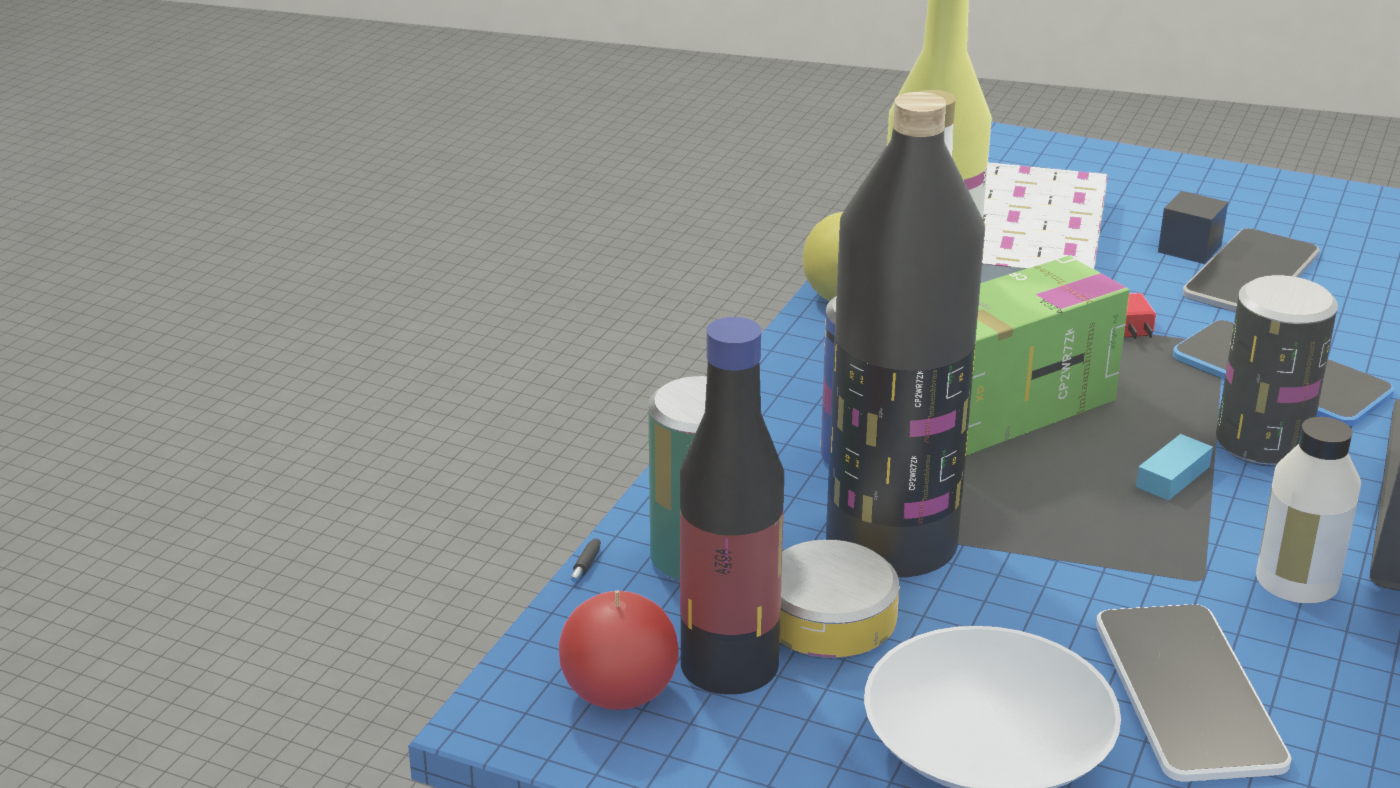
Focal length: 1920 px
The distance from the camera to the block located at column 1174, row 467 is 1.33 metres.
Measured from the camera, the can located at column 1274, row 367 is 1.32 metres away.
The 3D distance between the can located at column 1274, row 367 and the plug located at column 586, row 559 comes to 0.49 metres.
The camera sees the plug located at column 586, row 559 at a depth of 1.24 metres.
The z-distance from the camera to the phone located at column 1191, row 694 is 1.13 metres.
